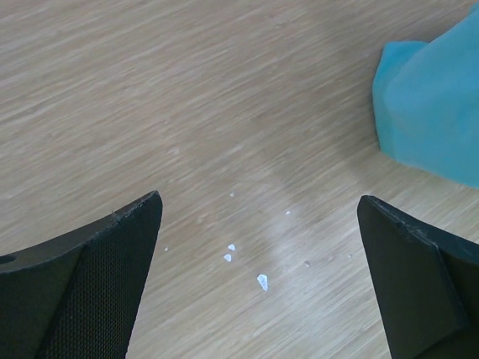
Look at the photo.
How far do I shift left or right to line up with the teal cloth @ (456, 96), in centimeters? right by 12.4
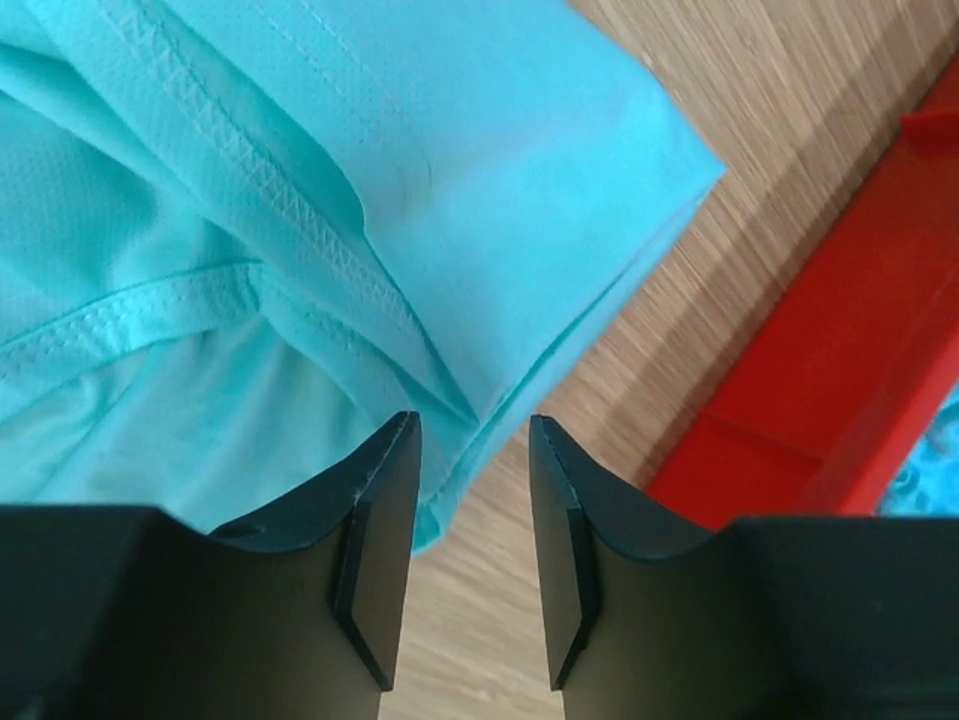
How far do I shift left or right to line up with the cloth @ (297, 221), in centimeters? left by 3.7
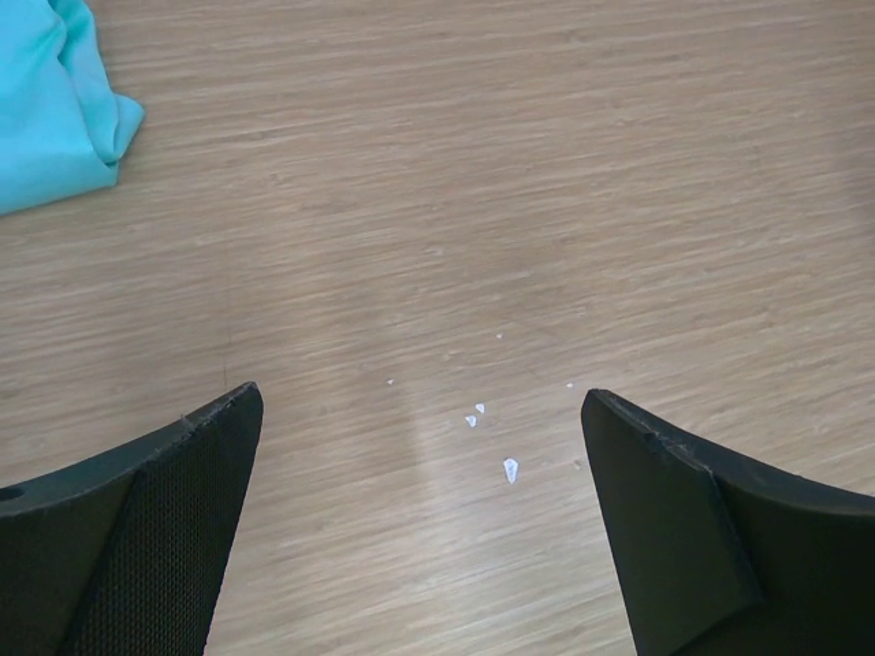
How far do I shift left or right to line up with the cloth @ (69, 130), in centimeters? left by 20.9
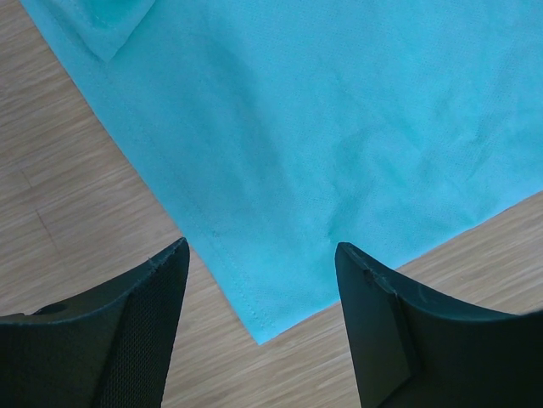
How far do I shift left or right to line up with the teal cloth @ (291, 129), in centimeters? right by 1.5
